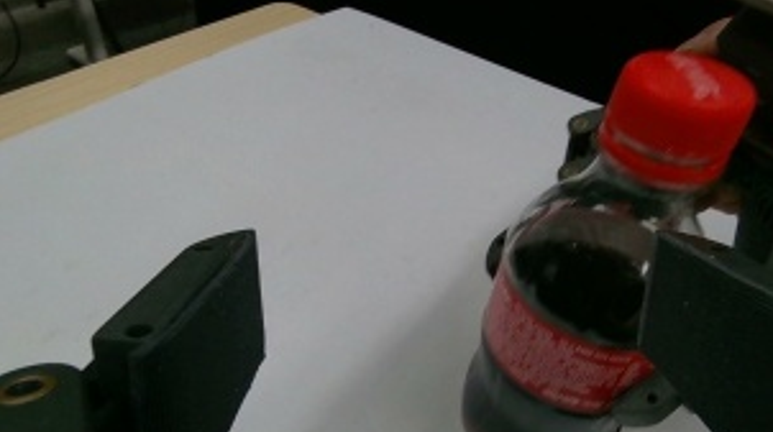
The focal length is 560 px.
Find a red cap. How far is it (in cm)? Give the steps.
Position in the image: (682, 100)
Edge pixels: (643, 177), (704, 56)
Span in pixels = sqrt((704 - 643)^2 + (177 - 56)^2) = 136 px
Actual span ≈ 3.2 cm
Depth = focal length * actual span / span in pixels = 560 * 3.2 / 136 = 13.2 cm
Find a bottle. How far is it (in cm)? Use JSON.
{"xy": [559, 359], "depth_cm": 15.8}
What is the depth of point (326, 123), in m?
0.447
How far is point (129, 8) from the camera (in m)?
1.917
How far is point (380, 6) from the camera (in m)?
1.163
